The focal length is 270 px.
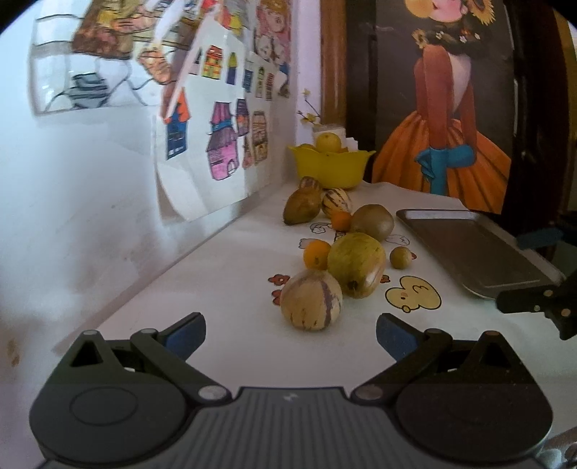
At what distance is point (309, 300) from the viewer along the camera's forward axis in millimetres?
185

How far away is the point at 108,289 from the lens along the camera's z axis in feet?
0.642

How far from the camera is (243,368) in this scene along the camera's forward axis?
6.40 inches

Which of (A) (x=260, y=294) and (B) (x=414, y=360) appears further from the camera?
(A) (x=260, y=294)

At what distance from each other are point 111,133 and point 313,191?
0.310m

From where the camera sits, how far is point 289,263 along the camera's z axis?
302 mm

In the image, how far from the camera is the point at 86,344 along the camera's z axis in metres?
0.069

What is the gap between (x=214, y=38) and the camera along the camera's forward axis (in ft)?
0.821

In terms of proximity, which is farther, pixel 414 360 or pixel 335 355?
pixel 335 355

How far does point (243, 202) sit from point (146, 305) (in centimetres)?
27.5

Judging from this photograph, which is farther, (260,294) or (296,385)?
(260,294)

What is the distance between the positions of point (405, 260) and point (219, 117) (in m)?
0.299

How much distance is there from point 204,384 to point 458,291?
278mm

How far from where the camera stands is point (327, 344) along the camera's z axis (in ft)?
0.612

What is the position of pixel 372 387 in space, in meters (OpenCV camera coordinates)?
(0.021, 0.035, 0.060)

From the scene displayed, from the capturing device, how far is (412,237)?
383mm

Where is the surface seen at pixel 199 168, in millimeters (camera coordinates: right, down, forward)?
(-112, -100, 305)

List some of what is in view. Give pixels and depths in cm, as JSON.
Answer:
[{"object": "striped melon", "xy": [311, 301], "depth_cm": 18.5}, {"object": "table", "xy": [224, 289], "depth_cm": 24.6}, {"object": "large green-yellow fruit", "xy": [356, 264], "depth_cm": 21.7}, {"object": "yellow bowl", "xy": [331, 168], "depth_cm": 58.3}, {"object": "yellow fruit", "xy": [327, 141], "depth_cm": 54.1}, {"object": "brown oval fruit", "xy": [372, 222], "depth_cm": 34.3}]
